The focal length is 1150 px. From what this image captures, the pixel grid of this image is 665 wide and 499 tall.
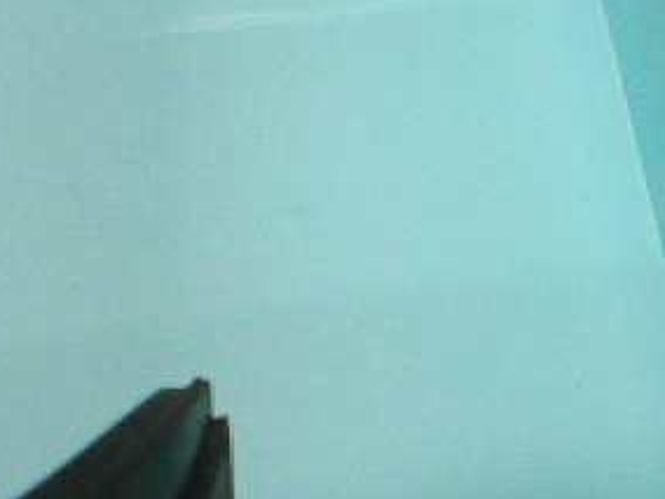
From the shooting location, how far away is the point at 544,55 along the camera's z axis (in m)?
0.367

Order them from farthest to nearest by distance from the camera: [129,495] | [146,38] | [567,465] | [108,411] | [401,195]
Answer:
1. [146,38]
2. [401,195]
3. [108,411]
4. [567,465]
5. [129,495]

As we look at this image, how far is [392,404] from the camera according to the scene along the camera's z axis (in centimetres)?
31.8

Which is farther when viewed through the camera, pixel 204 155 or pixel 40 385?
pixel 204 155

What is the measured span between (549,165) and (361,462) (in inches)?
4.23

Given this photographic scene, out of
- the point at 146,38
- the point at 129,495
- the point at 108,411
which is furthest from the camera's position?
the point at 146,38

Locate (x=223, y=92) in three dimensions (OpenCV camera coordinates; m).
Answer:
(-0.034, -0.050, 0.372)

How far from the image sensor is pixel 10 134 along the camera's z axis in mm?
373

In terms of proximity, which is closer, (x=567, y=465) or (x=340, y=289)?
(x=567, y=465)

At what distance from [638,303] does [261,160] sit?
0.123 meters

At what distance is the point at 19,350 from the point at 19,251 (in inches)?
1.23

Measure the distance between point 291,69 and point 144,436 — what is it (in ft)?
0.919

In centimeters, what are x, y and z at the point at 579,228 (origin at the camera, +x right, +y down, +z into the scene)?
(7.3, -0.6, 33.7)

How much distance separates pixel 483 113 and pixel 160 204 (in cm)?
10.2

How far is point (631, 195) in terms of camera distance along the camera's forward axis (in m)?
0.340

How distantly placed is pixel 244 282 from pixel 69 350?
0.051 meters

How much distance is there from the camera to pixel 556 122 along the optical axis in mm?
355

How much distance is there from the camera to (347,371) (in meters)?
0.323

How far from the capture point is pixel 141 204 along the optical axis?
0.356 m

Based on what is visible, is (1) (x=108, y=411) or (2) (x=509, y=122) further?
(2) (x=509, y=122)

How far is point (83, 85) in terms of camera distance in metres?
0.379

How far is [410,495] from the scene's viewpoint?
305 millimetres

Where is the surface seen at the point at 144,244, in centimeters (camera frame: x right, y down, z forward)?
(-5.4, -0.2, 34.9)
